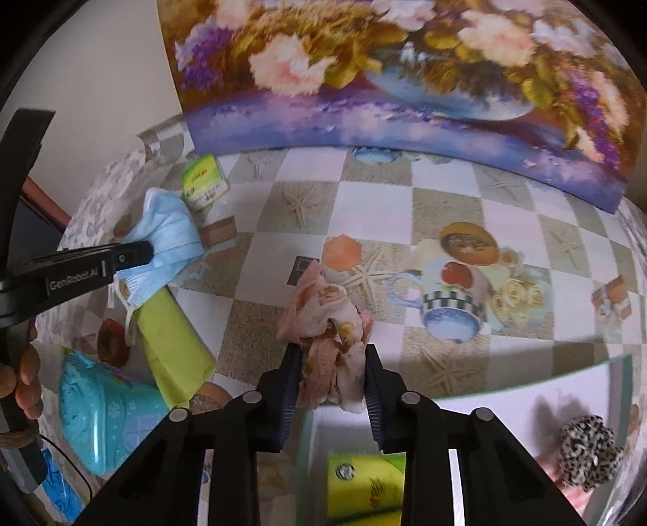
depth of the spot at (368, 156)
approx. 223 mm

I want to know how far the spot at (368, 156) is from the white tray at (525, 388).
approx. 247 mm

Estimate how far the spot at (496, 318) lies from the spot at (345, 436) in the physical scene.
approx. 133 mm

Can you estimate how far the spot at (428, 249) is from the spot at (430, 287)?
approx. 31 mm

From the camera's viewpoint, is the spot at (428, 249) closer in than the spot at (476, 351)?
no

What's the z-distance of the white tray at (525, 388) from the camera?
approx. 123 mm

